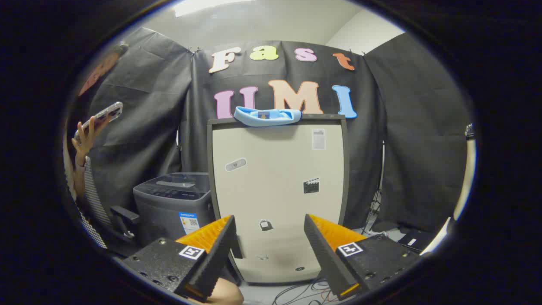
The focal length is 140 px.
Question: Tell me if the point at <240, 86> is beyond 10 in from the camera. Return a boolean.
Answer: True

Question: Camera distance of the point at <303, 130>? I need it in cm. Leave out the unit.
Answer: 29

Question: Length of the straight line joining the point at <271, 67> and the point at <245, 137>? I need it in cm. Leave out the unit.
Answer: 84

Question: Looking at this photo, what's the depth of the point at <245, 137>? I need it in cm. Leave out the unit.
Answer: 29

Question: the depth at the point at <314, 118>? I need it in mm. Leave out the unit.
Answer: 290

